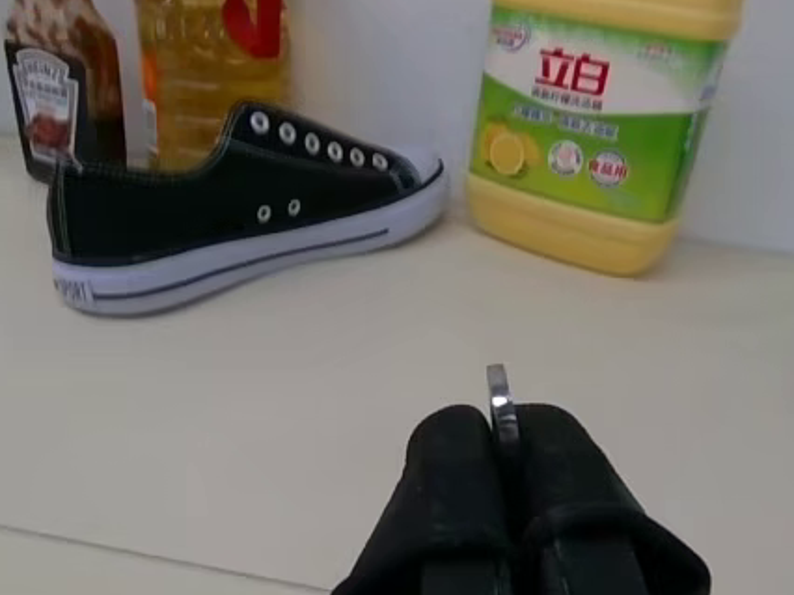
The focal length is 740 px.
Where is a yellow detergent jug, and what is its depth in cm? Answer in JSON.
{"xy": [612, 88], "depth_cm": 41.1}
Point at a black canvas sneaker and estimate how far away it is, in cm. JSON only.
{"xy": [241, 200], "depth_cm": 38.7}
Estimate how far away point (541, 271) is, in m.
0.467
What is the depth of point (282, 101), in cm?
49.3
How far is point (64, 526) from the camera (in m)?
0.242
